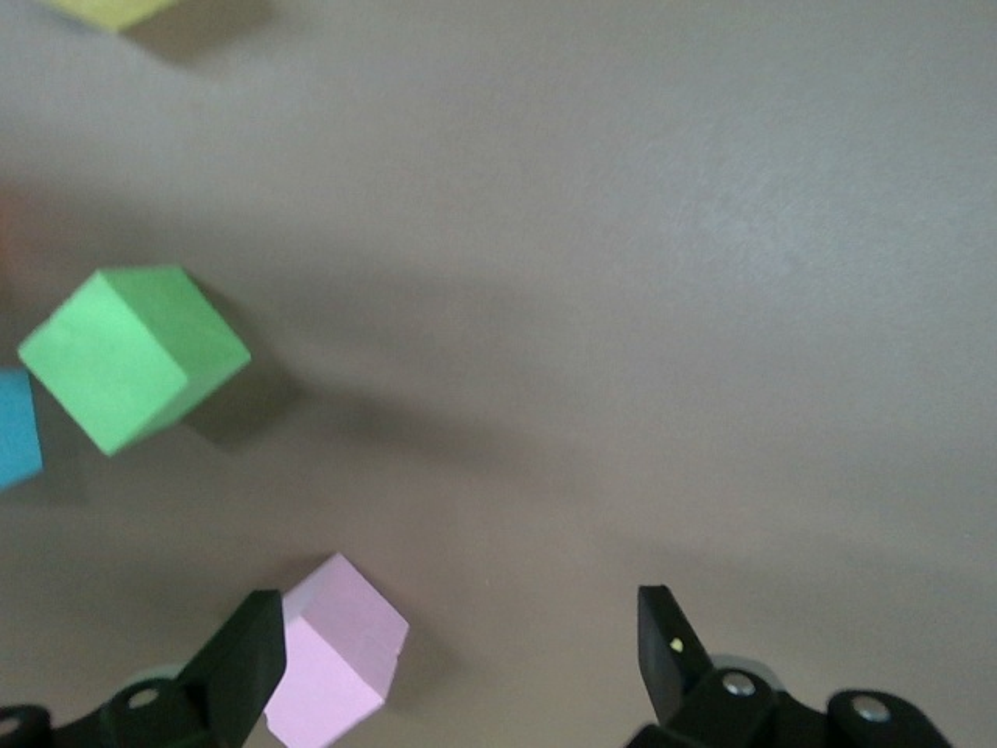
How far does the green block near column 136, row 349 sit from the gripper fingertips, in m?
0.19

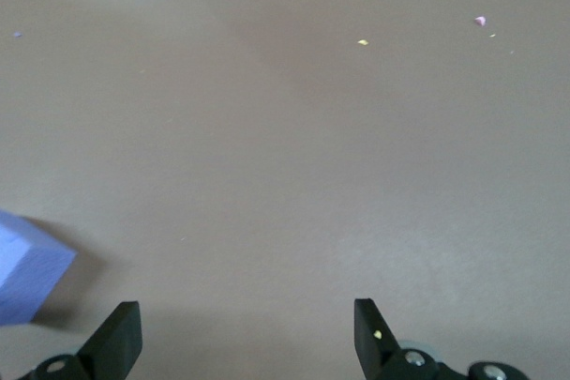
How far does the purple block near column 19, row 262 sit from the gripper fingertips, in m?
0.16

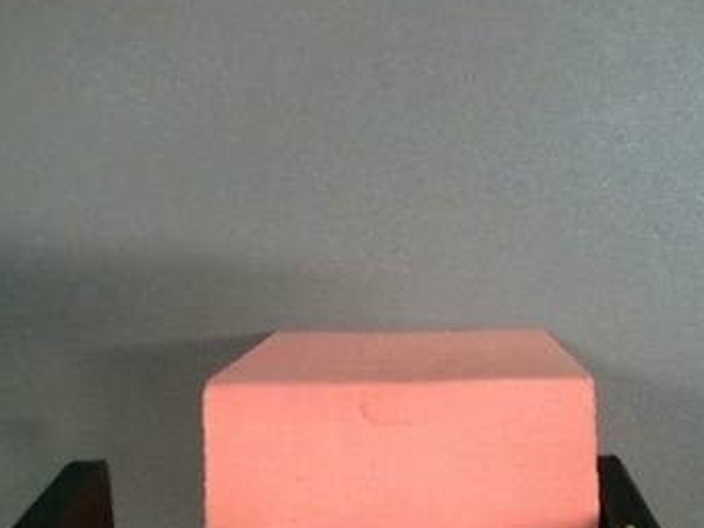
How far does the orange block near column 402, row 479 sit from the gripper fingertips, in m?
0.04

